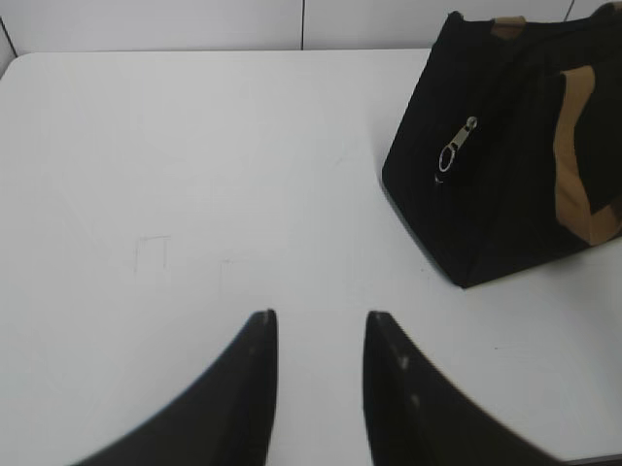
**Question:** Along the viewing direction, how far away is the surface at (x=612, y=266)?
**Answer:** 17 in

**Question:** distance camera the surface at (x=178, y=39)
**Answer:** 26 in

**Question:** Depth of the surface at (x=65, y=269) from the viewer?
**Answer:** 16 in

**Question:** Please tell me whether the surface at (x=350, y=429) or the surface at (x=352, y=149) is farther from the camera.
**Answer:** the surface at (x=352, y=149)

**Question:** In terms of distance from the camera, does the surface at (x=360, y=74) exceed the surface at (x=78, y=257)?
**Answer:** yes

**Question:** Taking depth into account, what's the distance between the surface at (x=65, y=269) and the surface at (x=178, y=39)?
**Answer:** 15 in

